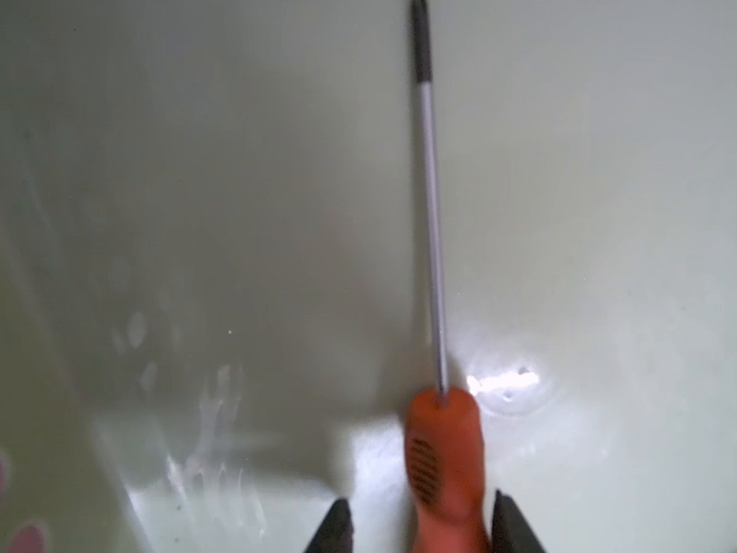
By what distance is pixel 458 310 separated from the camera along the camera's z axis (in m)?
0.093

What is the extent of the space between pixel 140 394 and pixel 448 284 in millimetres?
70

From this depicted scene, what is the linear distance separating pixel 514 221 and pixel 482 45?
0.034 m

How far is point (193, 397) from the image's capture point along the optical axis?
96 mm

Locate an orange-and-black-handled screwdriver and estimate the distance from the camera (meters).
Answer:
(442, 472), 0.083 meters

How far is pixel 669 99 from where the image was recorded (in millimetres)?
78

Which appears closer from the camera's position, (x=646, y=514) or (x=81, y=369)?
(x=81, y=369)

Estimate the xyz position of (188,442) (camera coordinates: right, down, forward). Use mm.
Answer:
(-40, 35, 100)

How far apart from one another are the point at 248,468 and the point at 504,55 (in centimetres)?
10.4

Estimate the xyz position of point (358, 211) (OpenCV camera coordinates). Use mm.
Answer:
(-1, -12, 85)

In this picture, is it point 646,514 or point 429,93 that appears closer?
point 429,93

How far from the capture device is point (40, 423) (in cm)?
8.9

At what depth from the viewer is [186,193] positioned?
0.082 metres

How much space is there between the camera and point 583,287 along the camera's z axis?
0.302ft

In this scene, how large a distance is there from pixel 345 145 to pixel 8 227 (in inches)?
2.42

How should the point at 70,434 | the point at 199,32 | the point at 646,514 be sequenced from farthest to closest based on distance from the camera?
the point at 646,514 → the point at 70,434 → the point at 199,32

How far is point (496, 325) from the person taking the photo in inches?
3.71

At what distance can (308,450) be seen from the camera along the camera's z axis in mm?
103
